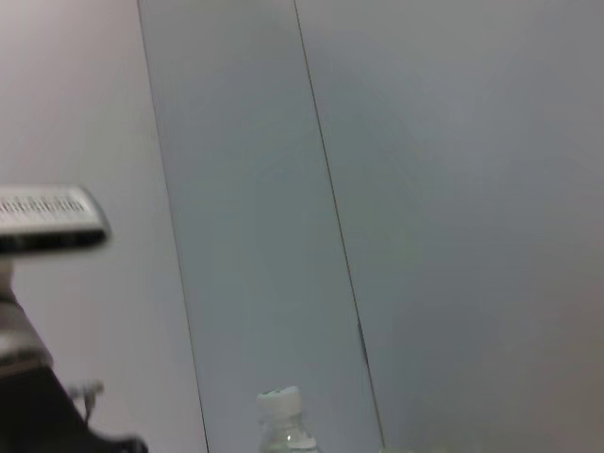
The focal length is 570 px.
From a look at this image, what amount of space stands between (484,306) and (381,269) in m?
0.130

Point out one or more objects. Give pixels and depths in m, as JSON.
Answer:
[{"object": "bottle cap", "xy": [281, 405], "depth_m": 0.407}]

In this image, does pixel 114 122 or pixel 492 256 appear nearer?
pixel 492 256

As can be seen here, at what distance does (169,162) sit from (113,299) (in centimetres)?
25.0

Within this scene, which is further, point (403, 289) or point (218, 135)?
point (218, 135)

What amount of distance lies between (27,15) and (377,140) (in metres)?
0.608

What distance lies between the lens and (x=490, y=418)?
57.3 centimetres

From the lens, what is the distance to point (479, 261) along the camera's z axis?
0.569m

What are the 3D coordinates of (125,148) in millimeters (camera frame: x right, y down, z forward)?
(-304, -132, 954)

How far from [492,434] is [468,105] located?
12.89 inches

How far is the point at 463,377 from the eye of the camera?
591 mm

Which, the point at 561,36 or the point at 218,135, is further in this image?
the point at 218,135

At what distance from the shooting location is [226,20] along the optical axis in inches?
33.38

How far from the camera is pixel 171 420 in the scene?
91.5 centimetres

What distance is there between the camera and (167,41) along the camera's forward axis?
3.173 ft

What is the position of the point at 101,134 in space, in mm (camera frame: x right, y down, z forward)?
(-335, -151, 932)

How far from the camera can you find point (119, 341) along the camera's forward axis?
88.5 cm

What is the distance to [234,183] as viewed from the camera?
33.66 inches
